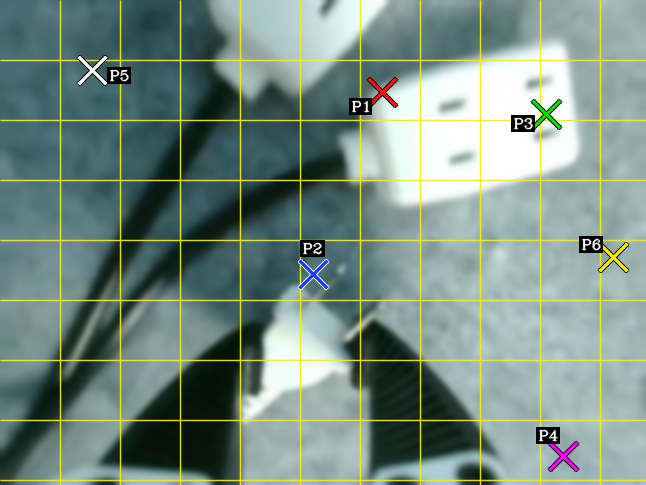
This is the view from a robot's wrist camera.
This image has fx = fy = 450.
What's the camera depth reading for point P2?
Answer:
The camera is 13.1 cm from point P2.
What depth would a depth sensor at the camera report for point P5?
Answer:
Depth: 11.1 cm.
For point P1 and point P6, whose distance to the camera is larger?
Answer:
Point P6 sits farther back.
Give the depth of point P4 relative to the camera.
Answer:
Close to 15.7 cm.
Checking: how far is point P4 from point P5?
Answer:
It comes to 18.6 cm.
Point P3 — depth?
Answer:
Point P3 sits about 11.2 cm away.
